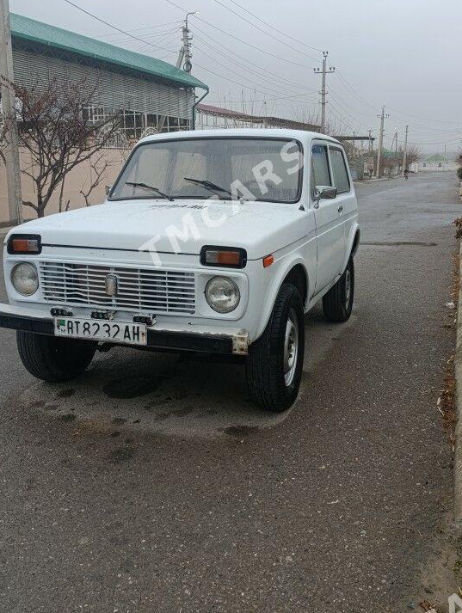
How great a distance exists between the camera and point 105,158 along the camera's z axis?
2274 cm

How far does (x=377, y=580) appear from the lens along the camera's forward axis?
2424mm

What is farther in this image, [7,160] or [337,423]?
[7,160]

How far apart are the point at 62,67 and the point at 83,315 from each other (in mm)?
24293

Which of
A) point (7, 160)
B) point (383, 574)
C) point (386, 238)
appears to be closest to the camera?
point (383, 574)

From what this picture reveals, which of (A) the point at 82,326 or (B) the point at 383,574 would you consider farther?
(A) the point at 82,326

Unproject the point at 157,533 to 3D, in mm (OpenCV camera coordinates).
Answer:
(-326, 998, 2731)

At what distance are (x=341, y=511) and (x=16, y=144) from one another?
15.6 metres

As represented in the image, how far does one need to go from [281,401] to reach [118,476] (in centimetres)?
116

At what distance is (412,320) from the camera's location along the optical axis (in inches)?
251

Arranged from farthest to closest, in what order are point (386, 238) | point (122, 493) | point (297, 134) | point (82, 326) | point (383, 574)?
point (386, 238), point (297, 134), point (82, 326), point (122, 493), point (383, 574)

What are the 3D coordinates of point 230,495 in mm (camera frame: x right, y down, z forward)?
(-4, 925, 3025)

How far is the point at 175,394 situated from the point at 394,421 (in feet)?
4.89

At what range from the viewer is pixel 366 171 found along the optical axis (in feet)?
253

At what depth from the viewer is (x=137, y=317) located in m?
3.55

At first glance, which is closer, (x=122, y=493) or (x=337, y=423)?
(x=122, y=493)

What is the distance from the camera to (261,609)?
7.47 feet

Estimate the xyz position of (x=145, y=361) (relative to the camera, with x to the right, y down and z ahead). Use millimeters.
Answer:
(-697, 445, 4963)

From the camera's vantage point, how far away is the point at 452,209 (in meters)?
22.2

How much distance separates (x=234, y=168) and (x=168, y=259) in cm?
139

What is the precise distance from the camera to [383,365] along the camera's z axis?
4.93 meters

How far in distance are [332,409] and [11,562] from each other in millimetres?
2207

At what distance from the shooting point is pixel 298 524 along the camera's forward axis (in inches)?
110
